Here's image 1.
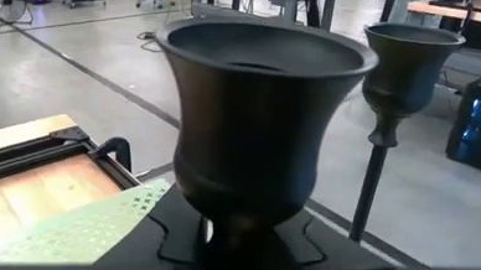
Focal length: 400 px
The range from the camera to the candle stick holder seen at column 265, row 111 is 0.06m.
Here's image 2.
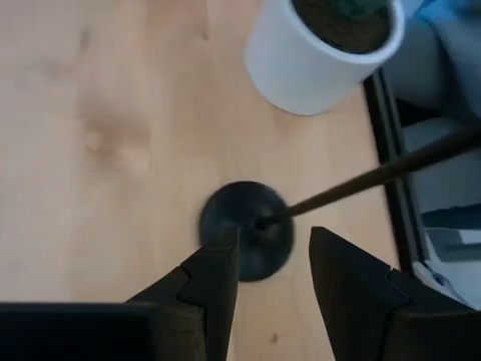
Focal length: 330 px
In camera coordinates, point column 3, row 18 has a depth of 0.22m.
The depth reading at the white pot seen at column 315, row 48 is 0.20m.
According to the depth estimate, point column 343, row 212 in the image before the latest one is 2.05m from the camera.
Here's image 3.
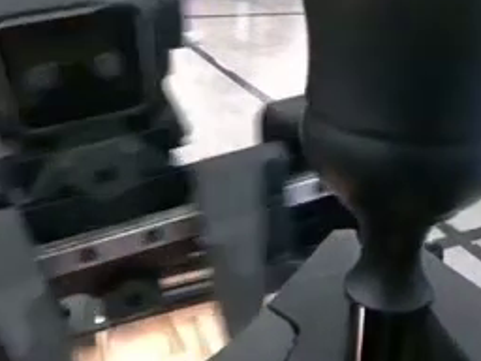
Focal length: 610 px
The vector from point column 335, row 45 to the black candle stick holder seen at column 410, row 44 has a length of 0.01m.
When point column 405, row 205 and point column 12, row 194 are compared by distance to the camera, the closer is point column 405, row 205.
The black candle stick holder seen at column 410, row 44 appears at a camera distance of 0.07m.
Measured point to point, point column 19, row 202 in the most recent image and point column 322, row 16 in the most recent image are 0.14m apart.
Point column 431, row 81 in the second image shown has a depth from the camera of 0.65m.
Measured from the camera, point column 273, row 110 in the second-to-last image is 0.27m away.
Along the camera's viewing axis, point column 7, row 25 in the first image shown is 4.52m out.
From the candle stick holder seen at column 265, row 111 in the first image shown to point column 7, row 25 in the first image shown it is 5.47m.
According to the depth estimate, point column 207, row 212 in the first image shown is 0.08m from the camera.
